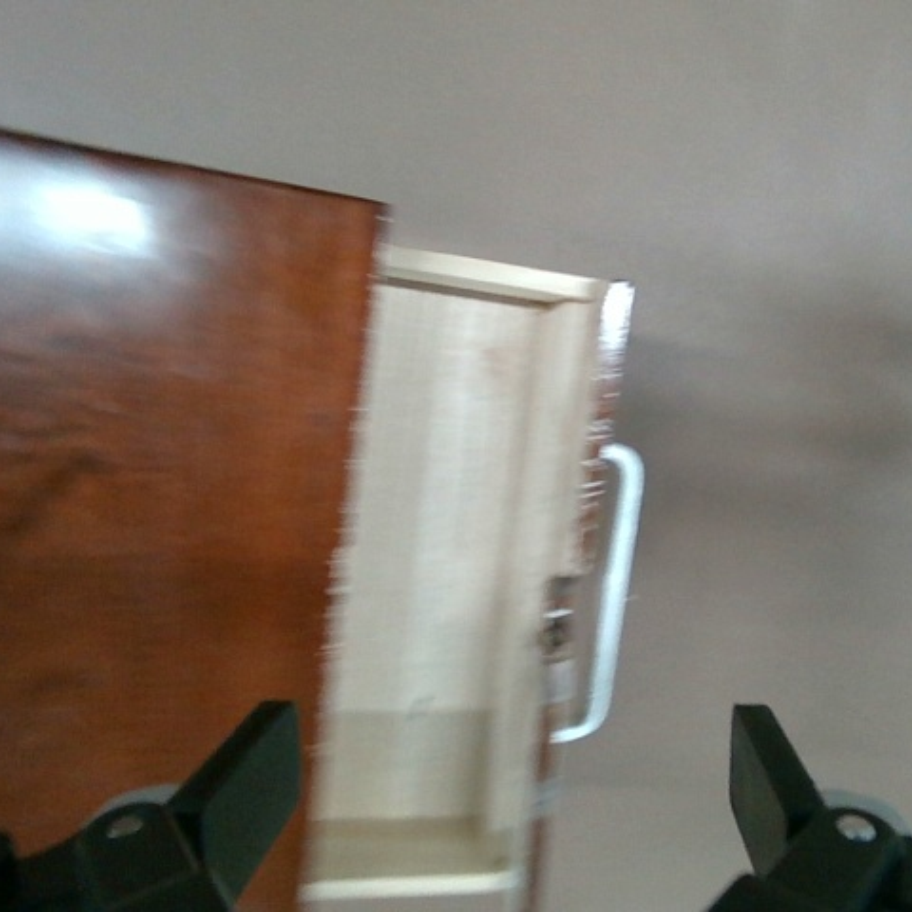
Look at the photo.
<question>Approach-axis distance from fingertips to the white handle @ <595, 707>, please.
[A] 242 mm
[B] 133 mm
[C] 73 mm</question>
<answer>A</answer>
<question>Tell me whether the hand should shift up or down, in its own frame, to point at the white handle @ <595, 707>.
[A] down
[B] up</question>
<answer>A</answer>
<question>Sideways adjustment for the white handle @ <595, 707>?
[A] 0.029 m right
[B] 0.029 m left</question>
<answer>A</answer>
